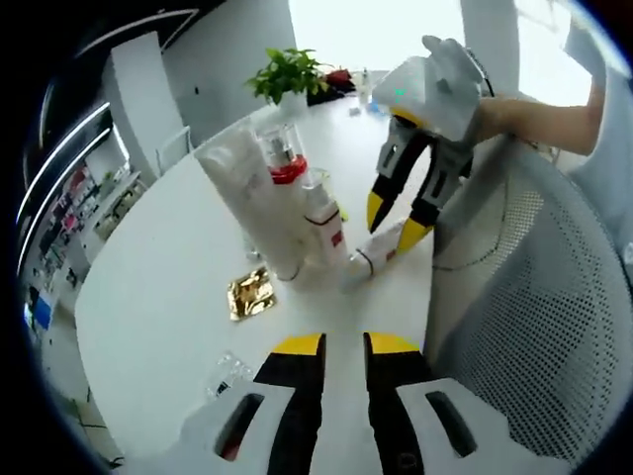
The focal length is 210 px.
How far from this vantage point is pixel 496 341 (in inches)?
4.95

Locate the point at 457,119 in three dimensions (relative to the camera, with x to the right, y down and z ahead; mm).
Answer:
(79, -82, 104)

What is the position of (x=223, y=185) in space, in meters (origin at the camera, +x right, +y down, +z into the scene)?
(-0.075, -0.038, 0.119)

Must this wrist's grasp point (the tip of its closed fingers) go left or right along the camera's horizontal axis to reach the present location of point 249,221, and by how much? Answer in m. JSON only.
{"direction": "left", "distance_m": 0.063}

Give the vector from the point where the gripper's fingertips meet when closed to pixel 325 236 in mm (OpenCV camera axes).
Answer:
(-8, -58, 75)

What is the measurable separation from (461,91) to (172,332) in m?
0.41

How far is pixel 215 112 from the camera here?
2.03 metres

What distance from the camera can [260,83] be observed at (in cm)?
71.1

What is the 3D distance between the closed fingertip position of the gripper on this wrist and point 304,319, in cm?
10.3

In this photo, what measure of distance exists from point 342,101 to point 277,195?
3.391 ft

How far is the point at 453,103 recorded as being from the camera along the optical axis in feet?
0.32

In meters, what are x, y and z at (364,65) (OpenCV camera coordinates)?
(0.271, -1.777, 1.526)

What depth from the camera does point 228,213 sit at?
0.37 meters

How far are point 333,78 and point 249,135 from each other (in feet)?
4.32

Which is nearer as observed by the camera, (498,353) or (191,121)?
(498,353)

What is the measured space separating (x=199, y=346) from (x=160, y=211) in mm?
513

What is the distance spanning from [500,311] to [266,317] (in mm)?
245

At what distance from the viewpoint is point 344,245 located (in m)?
0.24

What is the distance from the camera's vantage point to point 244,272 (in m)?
0.27

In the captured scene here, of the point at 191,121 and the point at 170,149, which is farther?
the point at 191,121

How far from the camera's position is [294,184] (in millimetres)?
177

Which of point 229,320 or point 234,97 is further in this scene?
point 234,97

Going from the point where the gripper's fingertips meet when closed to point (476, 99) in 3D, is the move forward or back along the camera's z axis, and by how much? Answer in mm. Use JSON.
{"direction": "back", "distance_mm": 37}

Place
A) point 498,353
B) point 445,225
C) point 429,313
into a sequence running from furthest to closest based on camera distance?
point 445,225 → point 429,313 → point 498,353

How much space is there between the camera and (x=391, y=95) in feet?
0.37

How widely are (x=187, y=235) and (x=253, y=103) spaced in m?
2.43

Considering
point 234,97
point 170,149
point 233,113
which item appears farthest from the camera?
point 233,113
